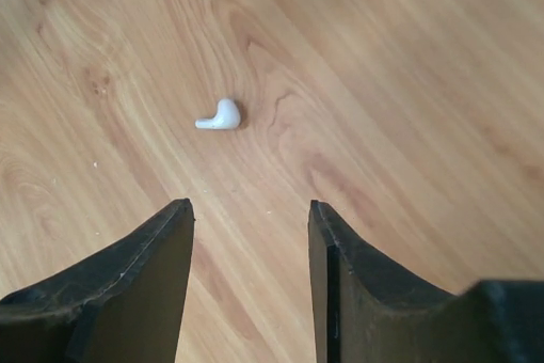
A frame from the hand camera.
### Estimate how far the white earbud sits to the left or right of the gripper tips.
left by 0.016 metres

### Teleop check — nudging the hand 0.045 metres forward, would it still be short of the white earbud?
yes

